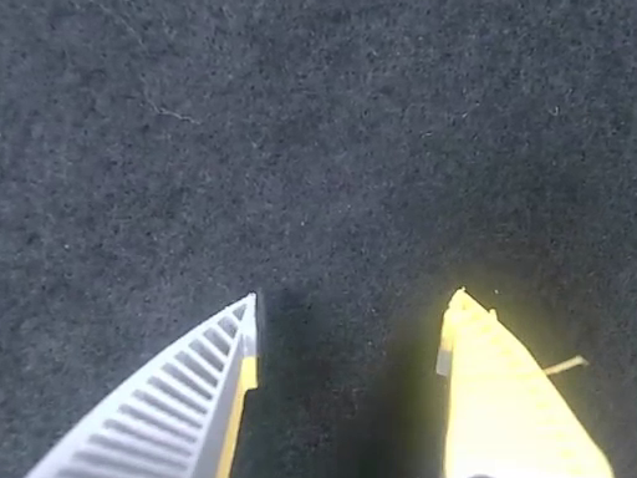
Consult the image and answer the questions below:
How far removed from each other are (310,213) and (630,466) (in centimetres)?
12.1

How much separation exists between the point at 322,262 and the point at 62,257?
6.2cm

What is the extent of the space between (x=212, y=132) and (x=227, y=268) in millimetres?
34

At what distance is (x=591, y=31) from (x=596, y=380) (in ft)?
0.32

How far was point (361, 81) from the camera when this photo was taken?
0.472 ft

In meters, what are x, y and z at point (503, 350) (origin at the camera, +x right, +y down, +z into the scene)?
(0.036, 0.022, 0.109)

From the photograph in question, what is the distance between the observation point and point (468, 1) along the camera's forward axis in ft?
0.48

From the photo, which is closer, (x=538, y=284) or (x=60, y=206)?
(x=60, y=206)

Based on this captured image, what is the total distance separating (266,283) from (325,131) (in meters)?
0.04

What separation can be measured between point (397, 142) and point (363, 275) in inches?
1.42

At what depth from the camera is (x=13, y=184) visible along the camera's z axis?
0.432 feet

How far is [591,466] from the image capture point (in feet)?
0.27

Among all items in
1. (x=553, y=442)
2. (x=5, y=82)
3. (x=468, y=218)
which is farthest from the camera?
(x=468, y=218)

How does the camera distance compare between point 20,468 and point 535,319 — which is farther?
point 535,319

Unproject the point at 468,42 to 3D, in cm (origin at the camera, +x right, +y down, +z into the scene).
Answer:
(4.0, -5.2, 14.8)

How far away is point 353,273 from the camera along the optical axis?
0.15 m

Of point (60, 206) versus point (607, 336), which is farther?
point (607, 336)

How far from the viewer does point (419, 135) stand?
0.15 meters

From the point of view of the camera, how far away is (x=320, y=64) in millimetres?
142

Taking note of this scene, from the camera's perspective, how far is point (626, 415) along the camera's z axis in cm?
16.2

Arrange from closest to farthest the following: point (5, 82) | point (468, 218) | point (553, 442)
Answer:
point (553, 442) → point (5, 82) → point (468, 218)

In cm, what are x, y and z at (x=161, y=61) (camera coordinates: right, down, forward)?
(-3.7, -4.2, 13.6)

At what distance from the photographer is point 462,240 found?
151mm
